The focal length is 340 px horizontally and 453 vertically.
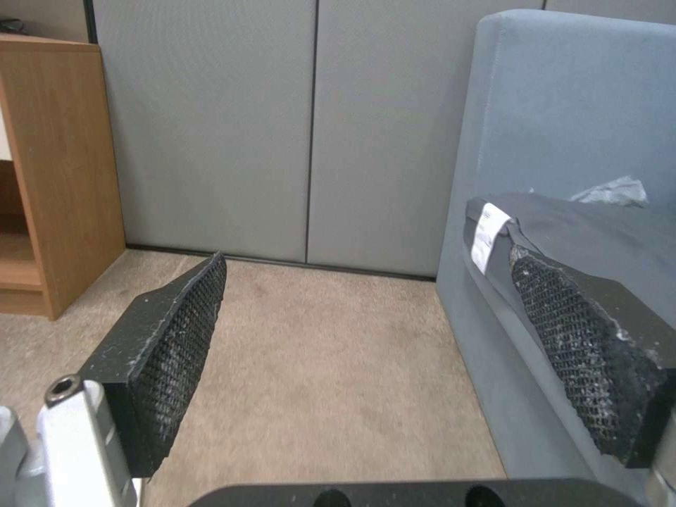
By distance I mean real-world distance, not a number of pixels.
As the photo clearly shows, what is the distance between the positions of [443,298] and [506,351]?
373 millimetres

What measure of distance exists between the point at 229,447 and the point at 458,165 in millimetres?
760

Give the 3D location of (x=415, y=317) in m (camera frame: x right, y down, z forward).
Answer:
(0.211, 0.127, 0.937)

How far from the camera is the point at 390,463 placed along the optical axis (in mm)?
595

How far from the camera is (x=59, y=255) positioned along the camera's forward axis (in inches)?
30.91

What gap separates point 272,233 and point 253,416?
0.501 metres

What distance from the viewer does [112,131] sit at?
0.959 metres

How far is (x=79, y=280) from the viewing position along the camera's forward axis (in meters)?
0.857

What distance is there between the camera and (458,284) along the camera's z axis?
88.1cm

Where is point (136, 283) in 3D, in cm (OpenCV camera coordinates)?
(-55.1, 5.8, 92.8)

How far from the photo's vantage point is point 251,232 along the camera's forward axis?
1.053 meters

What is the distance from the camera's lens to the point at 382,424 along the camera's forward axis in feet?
2.148

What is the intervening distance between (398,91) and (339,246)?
0.377 m

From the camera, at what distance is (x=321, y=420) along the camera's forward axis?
0.646 meters

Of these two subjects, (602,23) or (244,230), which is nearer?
(602,23)

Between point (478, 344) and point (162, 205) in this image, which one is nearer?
point (478, 344)

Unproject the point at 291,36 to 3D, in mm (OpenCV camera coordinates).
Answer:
(-122, -424, 881)

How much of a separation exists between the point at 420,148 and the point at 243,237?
0.564m

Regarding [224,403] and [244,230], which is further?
[244,230]

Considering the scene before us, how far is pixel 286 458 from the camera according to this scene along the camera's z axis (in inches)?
22.86

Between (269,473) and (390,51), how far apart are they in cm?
78.5
